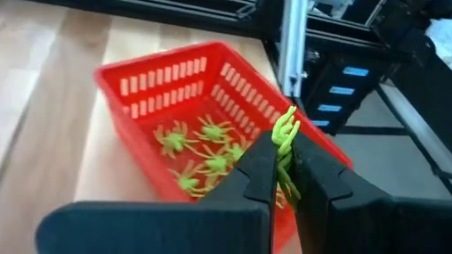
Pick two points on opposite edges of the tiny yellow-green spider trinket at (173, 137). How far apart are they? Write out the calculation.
Real size ≈ 2.3 cm
Endpoints: (163, 145), (187, 128)
Size in the image = √((187 - 163)² + (145 - 128)²) = 29 px
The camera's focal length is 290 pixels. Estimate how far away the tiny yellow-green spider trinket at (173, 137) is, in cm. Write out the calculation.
Distance = focal length × real size / size in the image = 290 × 2.3 / 29 = 23.0 cm
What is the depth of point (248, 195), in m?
0.061
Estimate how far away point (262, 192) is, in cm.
6.2
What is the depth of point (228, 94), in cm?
25.9
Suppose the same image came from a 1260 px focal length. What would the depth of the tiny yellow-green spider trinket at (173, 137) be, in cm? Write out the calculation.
Distance = focal length × real size / size in the image = 1260 × 2.3 / 29 = 99.9 cm
